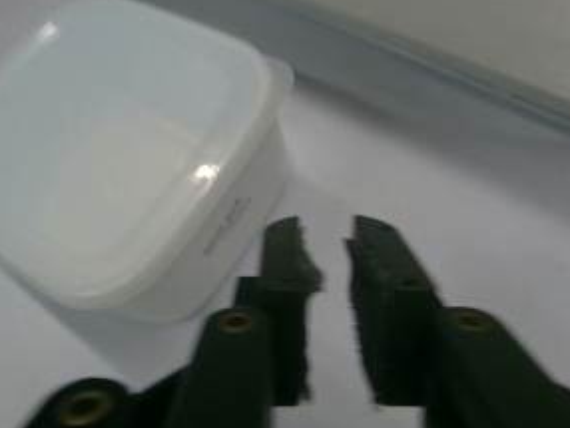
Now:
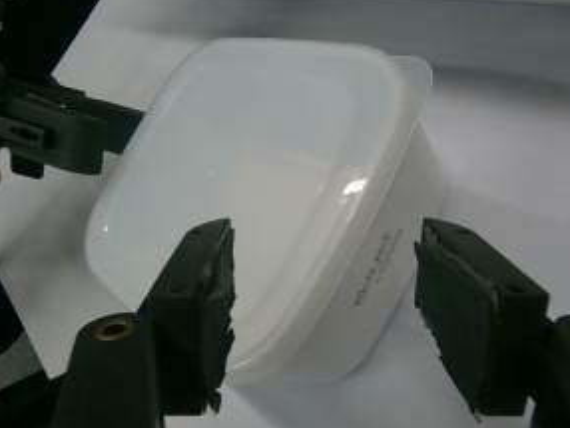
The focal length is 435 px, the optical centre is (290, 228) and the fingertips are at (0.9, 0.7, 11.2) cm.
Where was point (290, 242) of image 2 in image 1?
[149, 197]
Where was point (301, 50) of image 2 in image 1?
[186, 29]
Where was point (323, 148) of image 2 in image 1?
[193, 122]
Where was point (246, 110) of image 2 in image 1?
[122, 70]
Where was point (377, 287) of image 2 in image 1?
[225, 242]
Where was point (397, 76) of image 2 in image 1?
[266, 74]
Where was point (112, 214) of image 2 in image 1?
out of view
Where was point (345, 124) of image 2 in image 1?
[216, 106]
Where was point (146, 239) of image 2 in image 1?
out of view
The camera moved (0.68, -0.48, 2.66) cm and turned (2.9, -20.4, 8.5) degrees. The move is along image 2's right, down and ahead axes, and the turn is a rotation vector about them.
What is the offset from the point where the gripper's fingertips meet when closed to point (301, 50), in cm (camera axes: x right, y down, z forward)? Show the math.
Same point in image 1: (186, 29)
Lens distortion: small, but the point shifts too little to triangulate reliably
Depth ≈ 15.0 cm
Right of the camera = (x - centre x) * depth / focal length = (301 - 290) * 15.0 / 435 = 0.4 cm
Down from the camera = (y - centre y) * depth / focal length = (50 - 228) * 15.0 / 435 = -6.1 cm
From the fingertips = (right, down, depth) - fingertips = (0.4, -6.1, 15.0) - (0.9, 0.7, 11.2) = (-0.5, -6.8, 3.8) cm
Between the fingers? no
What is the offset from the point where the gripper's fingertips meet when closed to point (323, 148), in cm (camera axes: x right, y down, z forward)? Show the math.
Same point in image 1: (193, 122)
Lens distortion: small, but the point shifts too little to triangulate reliably
Depth ≈ 12.9 cm
Right of the camera = (x - centre x) * depth / focal length = (323 - 290) * 12.9 / 435 = 1.0 cm
Down from the camera = (y - centre y) * depth / focal length = (148 - 228) * 12.9 / 435 = -2.4 cm
From the fingertips = (right, down, depth) - fingertips = (1.0, -2.4, 12.9) - (0.9, 0.7, 11.2) = (0.1, -3.1, 1.7) cm
Between the fingers? no
